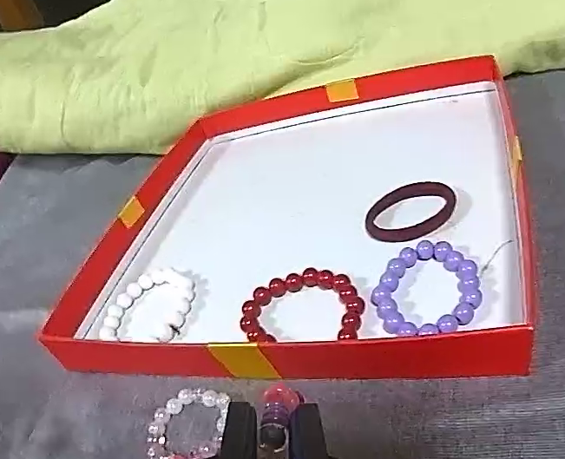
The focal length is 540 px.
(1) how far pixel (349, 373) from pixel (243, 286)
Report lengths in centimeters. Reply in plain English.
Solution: roughly 9.5 cm
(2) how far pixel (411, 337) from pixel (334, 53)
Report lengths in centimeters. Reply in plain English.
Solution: roughly 31.9 cm
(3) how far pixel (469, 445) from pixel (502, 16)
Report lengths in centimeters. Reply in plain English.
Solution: roughly 34.8 cm
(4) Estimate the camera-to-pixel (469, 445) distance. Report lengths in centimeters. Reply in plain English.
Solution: 17.8 cm or so.
